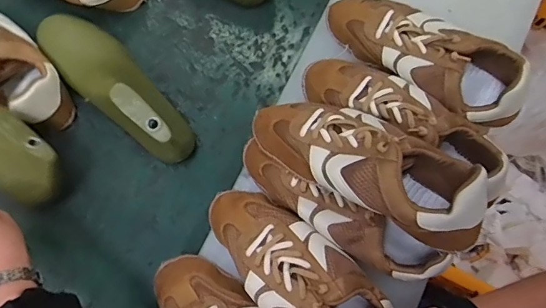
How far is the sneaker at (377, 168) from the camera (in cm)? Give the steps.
Edge pixels: (256, 113), (484, 217)
Real size across the view ≈ 24.7 cm
Size in pixels = √((484 − 256)² + (217 − 113)²) = 251 px
Focal length ≈ 440 px
Distance = focal length × real size ÷ size in pixels = 440 × 24.7 ÷ 251 = 43.3 cm
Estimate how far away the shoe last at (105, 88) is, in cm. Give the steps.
Edge pixels: (44, 19), (193, 150)
Real size across the view ≈ 24.4 cm
Size in pixels = √((193 − 44)² + (150 − 19)²) = 198 px
Distance = focal length × real size ÷ size in pixels = 440 × 24.4 ÷ 198 = 54.2 cm
